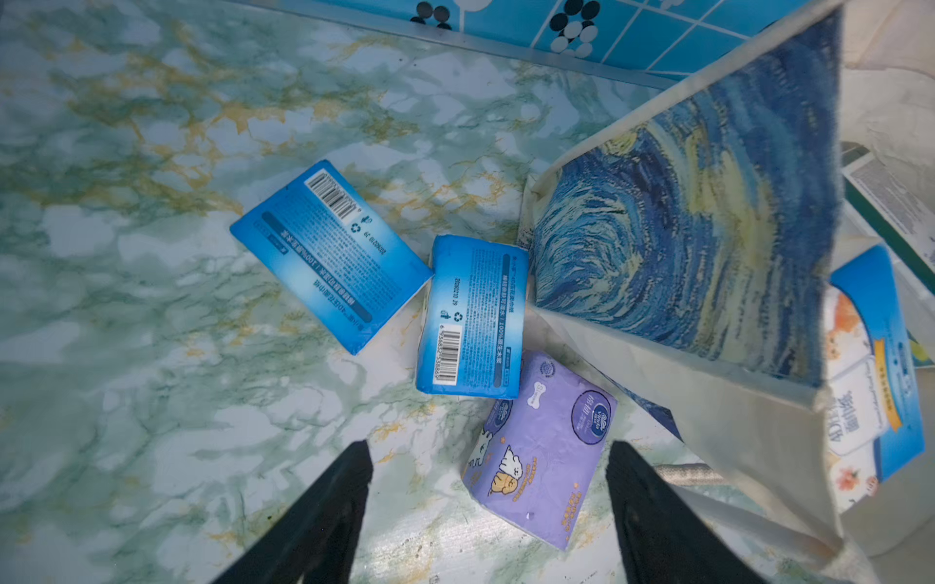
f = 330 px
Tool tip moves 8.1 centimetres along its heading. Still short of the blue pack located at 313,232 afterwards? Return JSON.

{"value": true}

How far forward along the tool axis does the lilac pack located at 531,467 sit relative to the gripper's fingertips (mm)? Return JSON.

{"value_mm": 127}

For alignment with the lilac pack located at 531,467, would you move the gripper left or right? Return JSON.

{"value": "right"}

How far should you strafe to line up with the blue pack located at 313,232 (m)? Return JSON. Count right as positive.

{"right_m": -0.135}

